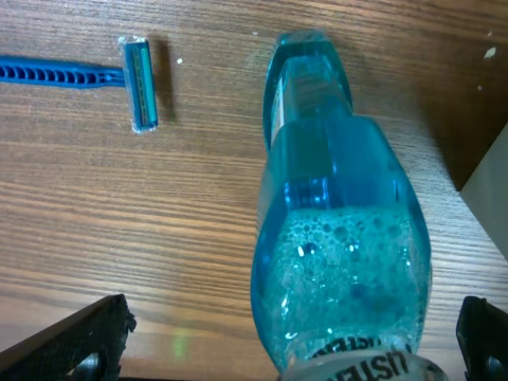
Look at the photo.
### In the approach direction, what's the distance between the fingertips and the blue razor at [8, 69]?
9.6 centimeters.

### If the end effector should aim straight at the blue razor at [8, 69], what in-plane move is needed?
13.3 centimeters left / 5.3 centimeters up.

